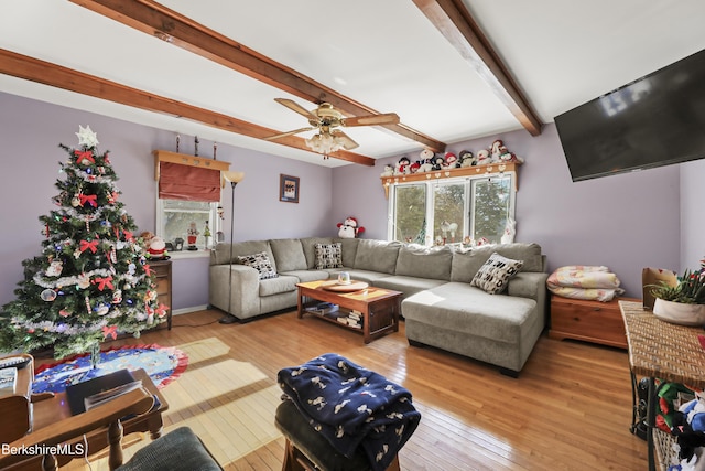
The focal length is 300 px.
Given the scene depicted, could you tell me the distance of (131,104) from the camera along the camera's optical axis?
2.60 metres

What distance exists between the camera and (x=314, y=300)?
13.8ft

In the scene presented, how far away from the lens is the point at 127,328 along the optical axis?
2303 millimetres

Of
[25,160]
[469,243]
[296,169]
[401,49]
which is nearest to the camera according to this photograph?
[401,49]

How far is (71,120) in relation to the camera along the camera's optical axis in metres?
2.95

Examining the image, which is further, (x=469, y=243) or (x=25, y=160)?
(x=469, y=243)

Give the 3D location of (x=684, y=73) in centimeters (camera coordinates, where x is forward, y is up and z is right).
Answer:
(132, 72, 147)

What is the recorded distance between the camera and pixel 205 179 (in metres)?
3.93

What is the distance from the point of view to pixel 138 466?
98 centimetres

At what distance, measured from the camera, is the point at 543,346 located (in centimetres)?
286

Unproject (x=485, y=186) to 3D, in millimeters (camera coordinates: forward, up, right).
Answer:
(3988, 649, 1778)

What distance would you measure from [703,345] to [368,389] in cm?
129

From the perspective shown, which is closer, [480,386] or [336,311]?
[480,386]

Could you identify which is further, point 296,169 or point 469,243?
point 296,169

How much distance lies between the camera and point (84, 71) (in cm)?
231

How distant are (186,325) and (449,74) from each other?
366 centimetres

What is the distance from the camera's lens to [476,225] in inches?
160

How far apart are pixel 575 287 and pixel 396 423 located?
2772 mm

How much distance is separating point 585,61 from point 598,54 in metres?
0.08

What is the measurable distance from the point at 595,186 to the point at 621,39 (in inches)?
68.4

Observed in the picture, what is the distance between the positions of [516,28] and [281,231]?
158 inches

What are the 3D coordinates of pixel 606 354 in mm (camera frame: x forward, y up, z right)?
(2686, -1073, 2291)

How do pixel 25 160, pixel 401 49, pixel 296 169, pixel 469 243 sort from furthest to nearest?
pixel 296 169, pixel 469 243, pixel 25 160, pixel 401 49
